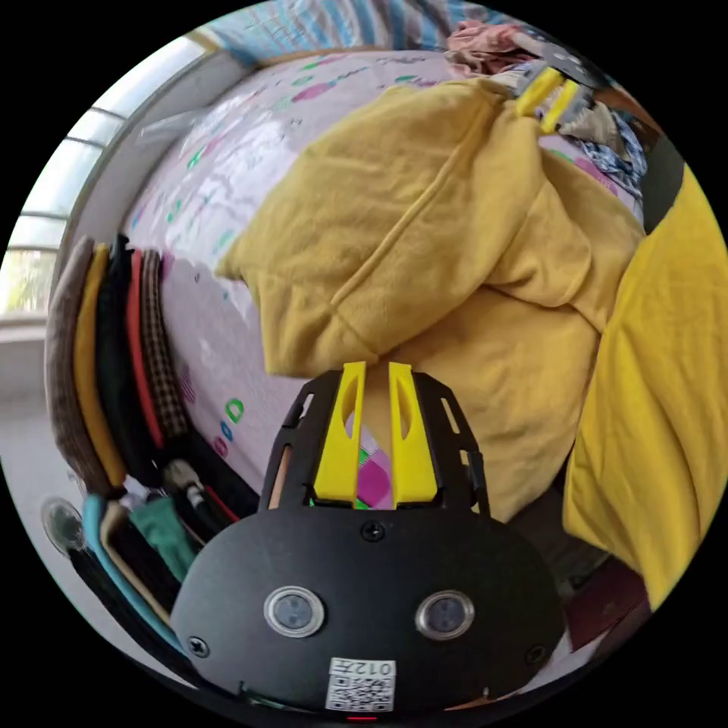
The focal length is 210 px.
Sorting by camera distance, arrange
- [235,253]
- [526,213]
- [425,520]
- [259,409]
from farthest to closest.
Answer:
1. [259,409]
2. [235,253]
3. [526,213]
4. [425,520]

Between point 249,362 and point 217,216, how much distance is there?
444 mm

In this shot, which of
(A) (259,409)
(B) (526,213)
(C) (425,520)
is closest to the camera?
(C) (425,520)

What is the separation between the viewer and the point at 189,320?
418 millimetres

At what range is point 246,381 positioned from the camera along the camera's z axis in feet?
1.231

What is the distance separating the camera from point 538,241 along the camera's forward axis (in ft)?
0.634

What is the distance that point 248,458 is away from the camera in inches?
14.99

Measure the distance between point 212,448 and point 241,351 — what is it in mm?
269

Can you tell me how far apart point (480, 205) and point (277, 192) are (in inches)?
11.65

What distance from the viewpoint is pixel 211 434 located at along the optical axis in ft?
1.363

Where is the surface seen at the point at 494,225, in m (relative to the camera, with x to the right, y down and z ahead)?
(0.157, -0.182, 0.201)

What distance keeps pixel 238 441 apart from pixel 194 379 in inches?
7.92

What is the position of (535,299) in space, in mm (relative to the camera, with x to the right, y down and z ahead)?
(221, -96, 222)

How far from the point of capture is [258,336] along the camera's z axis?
0.364 metres

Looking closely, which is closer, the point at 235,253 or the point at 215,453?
the point at 235,253

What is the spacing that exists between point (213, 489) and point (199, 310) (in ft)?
1.431

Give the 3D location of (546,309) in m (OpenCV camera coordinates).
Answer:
(0.256, -0.088, 0.234)

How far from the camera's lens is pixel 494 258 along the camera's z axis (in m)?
0.212

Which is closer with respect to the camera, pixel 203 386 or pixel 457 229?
pixel 457 229

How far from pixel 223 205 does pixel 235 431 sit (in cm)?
59.1

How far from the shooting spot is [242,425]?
0.374 meters

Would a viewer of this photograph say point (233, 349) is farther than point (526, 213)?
Yes

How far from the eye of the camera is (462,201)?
8.16 inches
